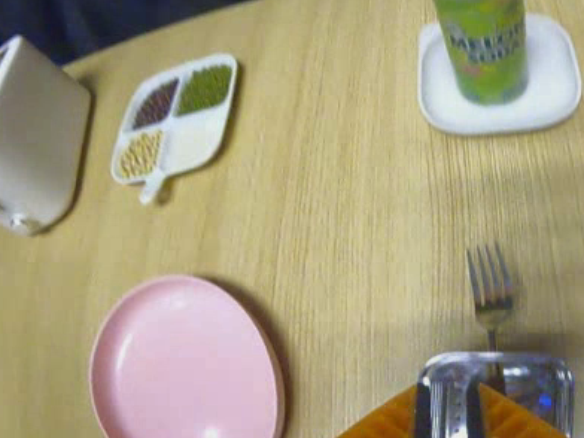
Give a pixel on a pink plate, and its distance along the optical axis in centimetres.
x=188, y=385, 38.3 cm
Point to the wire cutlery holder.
not in the image
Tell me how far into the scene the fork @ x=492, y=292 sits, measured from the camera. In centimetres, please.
30.6 cm
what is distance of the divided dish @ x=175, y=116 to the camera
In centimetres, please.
52.2 cm
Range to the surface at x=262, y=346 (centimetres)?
36.0 cm
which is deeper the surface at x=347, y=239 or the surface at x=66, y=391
the surface at x=66, y=391
